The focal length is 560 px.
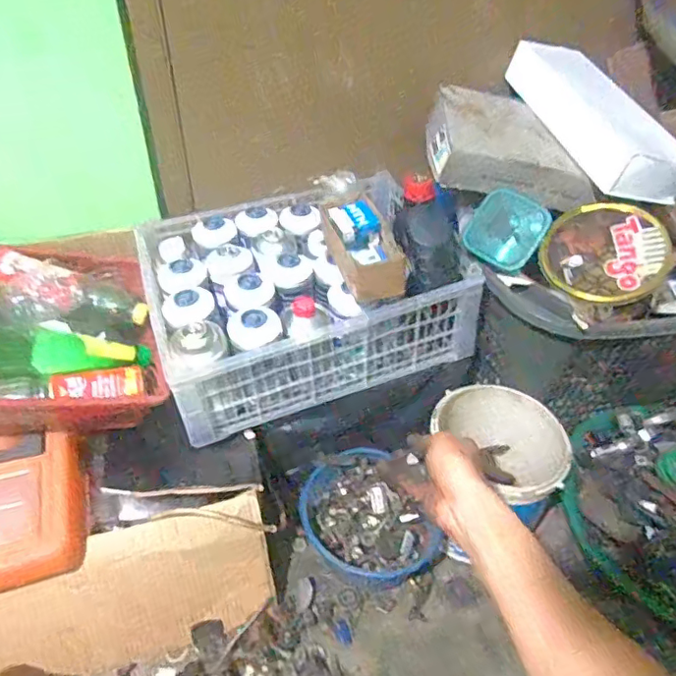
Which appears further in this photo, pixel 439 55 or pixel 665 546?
pixel 439 55

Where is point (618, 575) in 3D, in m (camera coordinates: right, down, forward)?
(0.359, 0.303, 0.710)

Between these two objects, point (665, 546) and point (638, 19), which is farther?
point (638, 19)

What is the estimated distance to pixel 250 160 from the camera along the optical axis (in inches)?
34.71

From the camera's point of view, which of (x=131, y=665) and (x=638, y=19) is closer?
(x=131, y=665)

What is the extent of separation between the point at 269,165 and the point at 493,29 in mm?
403

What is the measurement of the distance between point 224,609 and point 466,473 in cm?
41.7

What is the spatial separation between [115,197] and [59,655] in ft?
2.025

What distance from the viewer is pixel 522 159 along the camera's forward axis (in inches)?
29.10

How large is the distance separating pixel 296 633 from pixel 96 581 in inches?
10.16

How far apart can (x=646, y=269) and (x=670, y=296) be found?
17.6 cm

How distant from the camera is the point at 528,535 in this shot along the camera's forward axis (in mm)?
443

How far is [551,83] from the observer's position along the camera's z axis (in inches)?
32.73

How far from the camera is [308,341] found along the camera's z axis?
26.45 inches

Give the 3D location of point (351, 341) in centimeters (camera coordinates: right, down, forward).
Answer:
(1.7, 0.4, 71.3)

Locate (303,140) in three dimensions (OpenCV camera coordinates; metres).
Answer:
(-0.057, -0.319, 0.900)

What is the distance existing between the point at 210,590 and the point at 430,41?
85.9cm

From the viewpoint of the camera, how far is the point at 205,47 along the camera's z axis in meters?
0.782

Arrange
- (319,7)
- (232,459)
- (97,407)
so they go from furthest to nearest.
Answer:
(319,7) → (232,459) → (97,407)

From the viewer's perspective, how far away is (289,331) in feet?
2.276

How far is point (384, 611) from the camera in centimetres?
74.7

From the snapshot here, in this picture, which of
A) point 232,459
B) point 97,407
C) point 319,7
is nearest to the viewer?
point 97,407

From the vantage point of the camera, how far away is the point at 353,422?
2.700 feet
